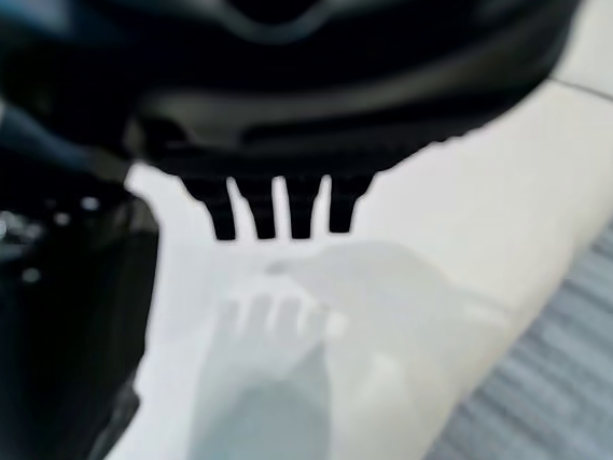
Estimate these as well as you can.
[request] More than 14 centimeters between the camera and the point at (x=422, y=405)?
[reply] yep
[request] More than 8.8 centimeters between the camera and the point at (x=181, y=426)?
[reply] yep
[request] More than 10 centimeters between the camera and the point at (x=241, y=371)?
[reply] yep
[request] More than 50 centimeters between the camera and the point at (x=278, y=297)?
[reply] nope
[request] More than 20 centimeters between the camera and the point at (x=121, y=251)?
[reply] nope
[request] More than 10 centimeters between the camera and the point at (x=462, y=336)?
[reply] yep
